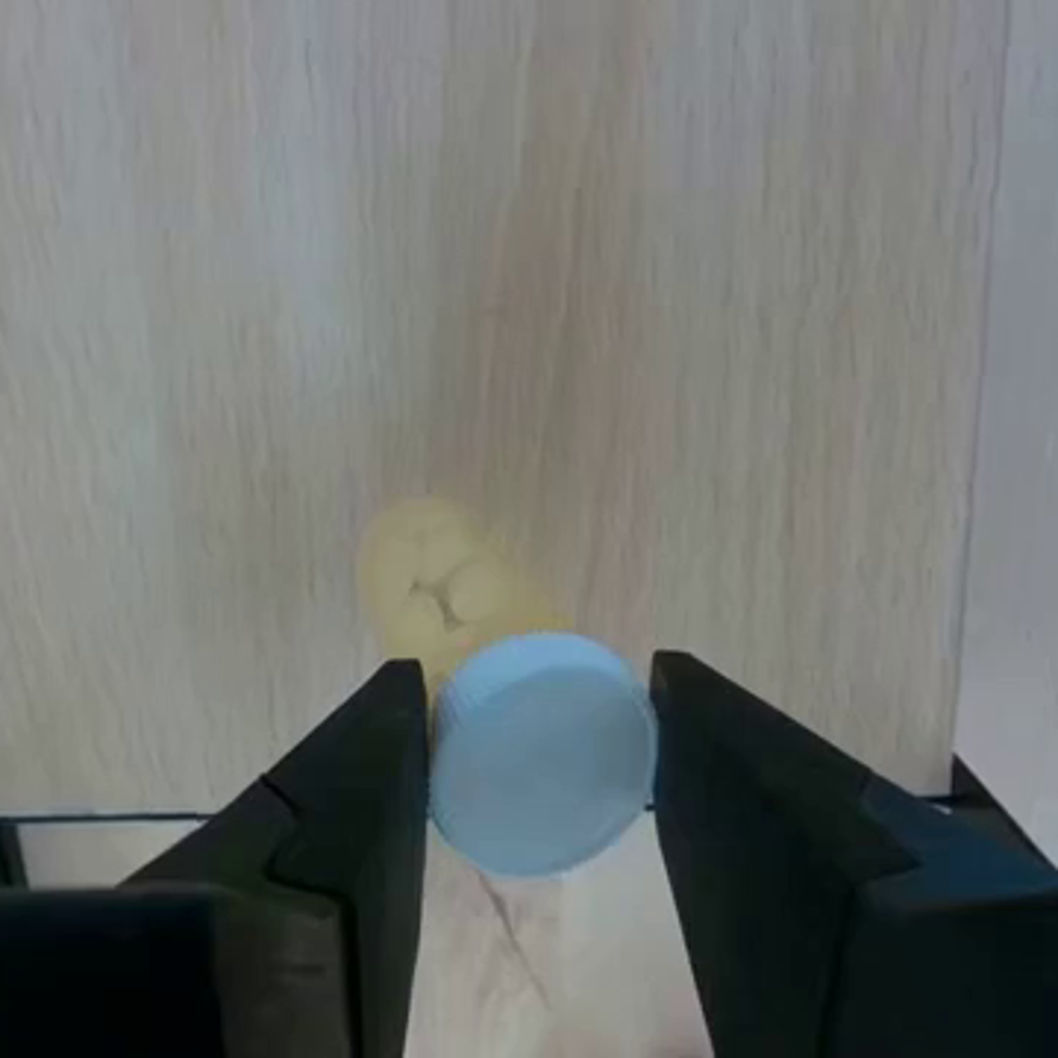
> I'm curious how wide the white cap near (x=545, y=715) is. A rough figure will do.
Around 0.02 meters, I'd say.
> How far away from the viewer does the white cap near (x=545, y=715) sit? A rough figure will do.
The white cap near (x=545, y=715) sits about 0.10 meters away.
